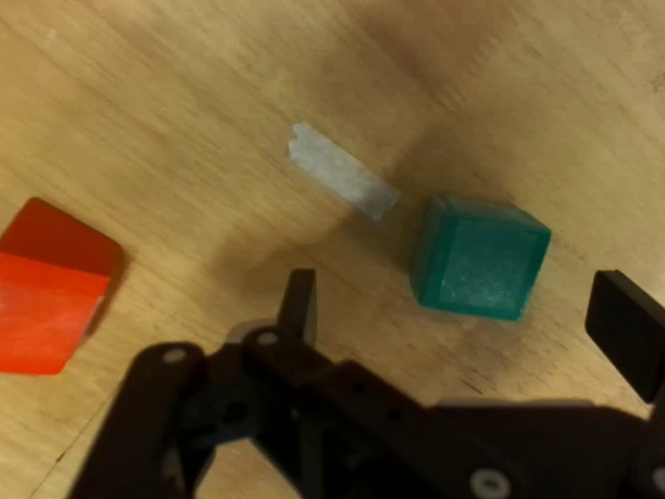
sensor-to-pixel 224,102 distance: 15.8 cm
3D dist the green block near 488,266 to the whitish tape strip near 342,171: 5.5 cm
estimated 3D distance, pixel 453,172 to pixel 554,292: 6.0 cm
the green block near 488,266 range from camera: 14.7 cm
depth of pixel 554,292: 18.1 cm
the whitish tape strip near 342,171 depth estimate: 16.5 cm
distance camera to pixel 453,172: 16.6 cm
